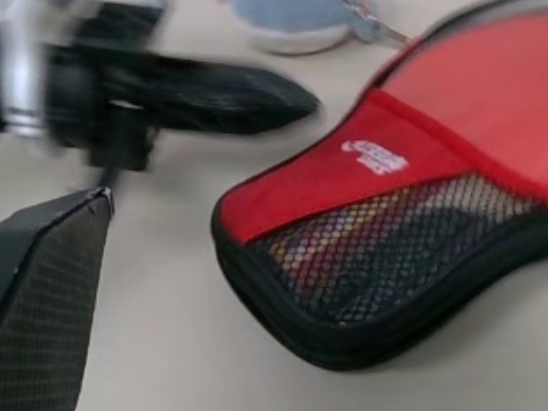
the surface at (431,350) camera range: 26.6 cm
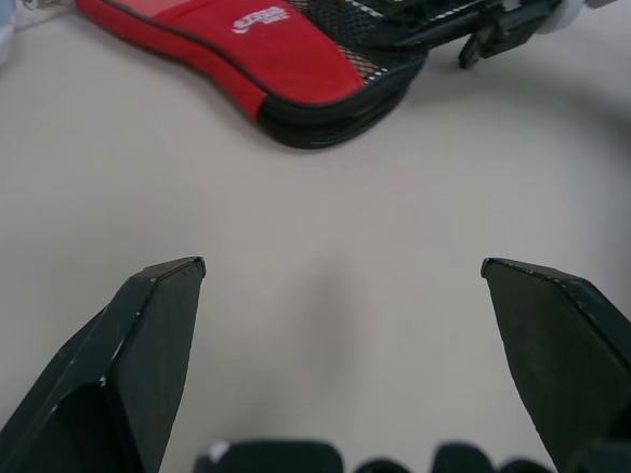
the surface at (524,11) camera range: 22.7 cm
